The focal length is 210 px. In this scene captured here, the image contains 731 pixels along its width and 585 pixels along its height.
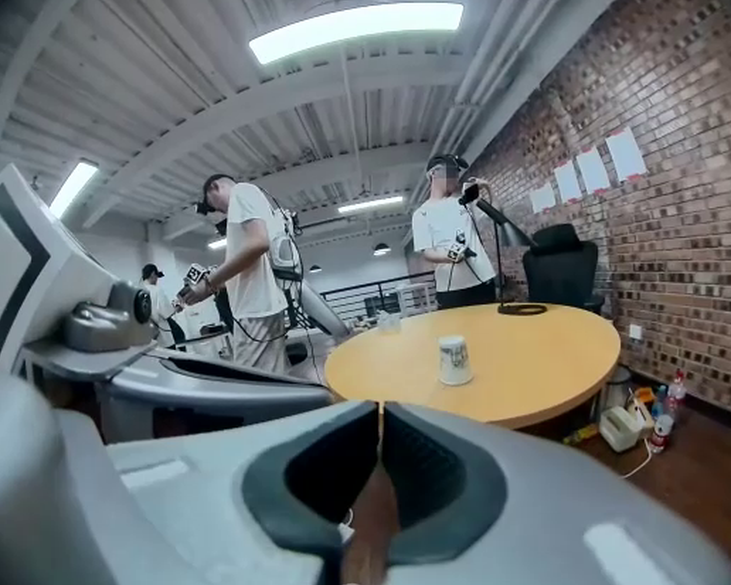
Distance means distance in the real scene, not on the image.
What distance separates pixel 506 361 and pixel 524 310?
481 millimetres

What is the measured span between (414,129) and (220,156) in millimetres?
2698

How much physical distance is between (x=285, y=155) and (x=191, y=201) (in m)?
1.94

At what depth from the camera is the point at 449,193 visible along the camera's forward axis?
131.0 centimetres

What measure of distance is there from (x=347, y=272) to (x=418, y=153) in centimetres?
298.8

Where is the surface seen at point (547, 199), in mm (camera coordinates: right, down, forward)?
(1609, -850, 1443)

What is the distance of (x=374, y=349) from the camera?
772mm

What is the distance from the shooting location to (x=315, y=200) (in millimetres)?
4427

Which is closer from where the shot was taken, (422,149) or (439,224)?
(439,224)

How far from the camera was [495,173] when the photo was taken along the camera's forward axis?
2137mm

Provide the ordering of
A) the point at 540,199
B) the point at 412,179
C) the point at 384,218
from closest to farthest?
the point at 540,199, the point at 412,179, the point at 384,218

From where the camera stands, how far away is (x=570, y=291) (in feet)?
3.25

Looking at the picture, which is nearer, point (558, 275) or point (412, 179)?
point (558, 275)

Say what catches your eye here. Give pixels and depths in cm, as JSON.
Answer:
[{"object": "cup", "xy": [454, 359], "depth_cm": 39.7}]

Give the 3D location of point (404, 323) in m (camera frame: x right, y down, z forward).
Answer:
(0.202, 0.163, 1.091)

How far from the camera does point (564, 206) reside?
1.27m

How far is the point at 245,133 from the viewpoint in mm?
2062

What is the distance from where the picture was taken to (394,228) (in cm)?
496.6
